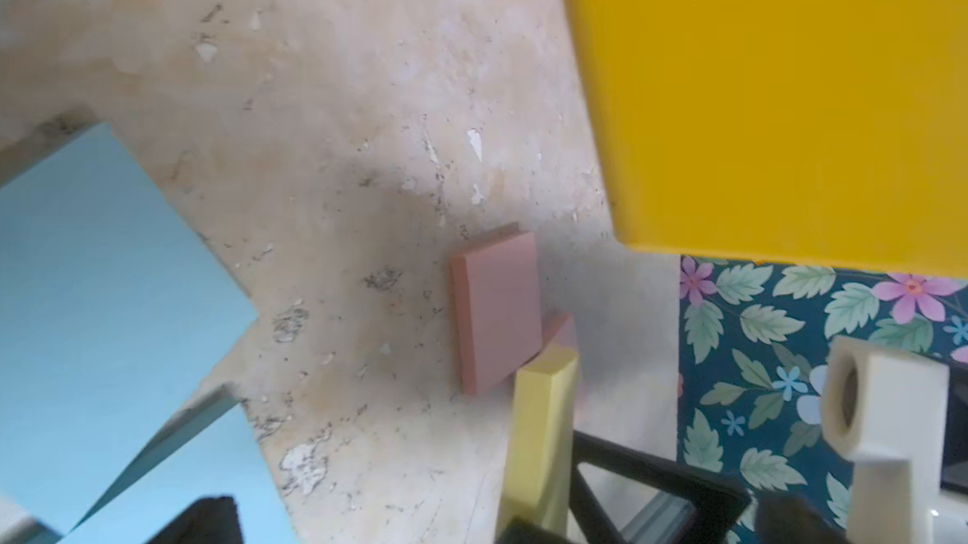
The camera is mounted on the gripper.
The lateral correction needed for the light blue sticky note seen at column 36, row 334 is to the left.
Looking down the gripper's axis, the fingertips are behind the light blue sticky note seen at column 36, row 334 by 5.2 centimeters.
